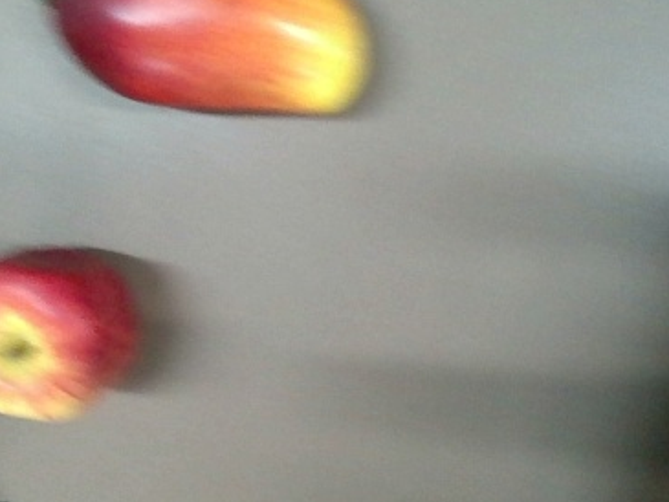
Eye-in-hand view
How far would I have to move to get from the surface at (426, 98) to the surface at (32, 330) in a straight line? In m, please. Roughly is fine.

~0.18 meters

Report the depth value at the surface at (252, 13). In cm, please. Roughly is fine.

~25 centimeters

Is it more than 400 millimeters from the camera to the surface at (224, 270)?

Nope

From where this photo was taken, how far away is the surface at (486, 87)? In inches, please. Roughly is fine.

~12 inches

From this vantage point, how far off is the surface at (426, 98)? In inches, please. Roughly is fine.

~12 inches

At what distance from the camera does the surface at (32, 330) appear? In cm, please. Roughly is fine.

~26 centimeters

